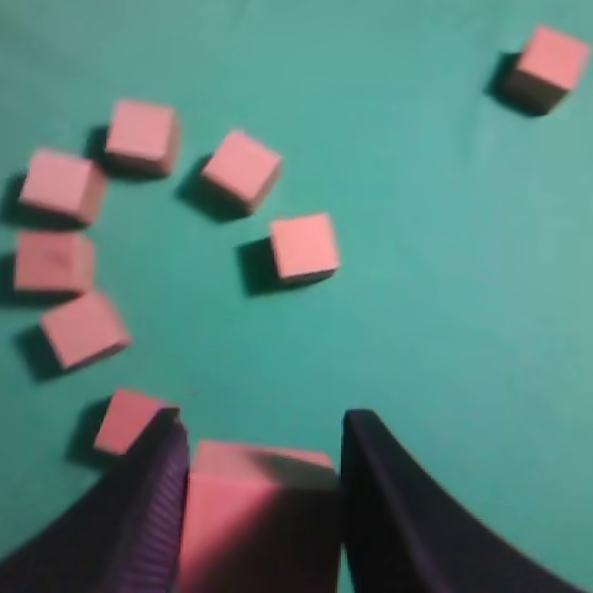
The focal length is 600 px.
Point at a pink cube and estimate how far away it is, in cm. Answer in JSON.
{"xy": [261, 514], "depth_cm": 10.8}
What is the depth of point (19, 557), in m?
0.070
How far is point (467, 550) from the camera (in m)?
0.073
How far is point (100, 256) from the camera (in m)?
0.341
